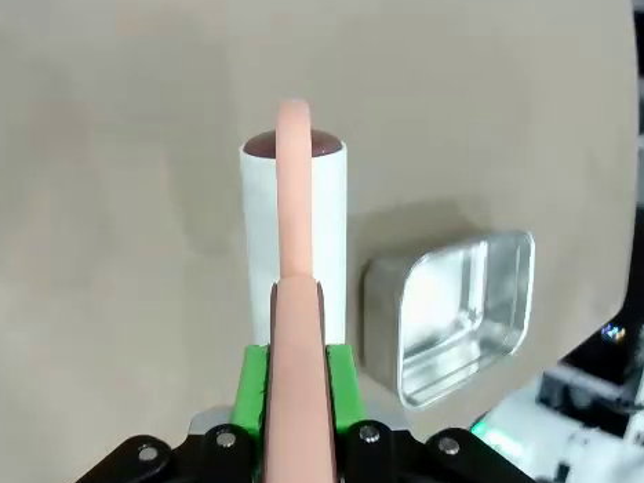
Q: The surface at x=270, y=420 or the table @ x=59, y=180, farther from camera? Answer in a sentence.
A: The more distant is the table @ x=59, y=180.
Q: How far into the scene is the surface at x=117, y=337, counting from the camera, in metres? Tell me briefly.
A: Maybe 0.29 m.
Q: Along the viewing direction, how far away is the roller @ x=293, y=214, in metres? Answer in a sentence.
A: The roller @ x=293, y=214 sits about 0.16 m away.
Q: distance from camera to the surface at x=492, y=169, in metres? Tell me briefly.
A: Approximately 0.48 m.
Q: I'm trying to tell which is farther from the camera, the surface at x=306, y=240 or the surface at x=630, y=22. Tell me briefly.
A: The surface at x=630, y=22.
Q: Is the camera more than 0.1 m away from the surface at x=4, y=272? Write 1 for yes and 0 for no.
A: 1
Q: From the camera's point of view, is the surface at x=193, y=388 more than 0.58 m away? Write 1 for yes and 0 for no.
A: 0
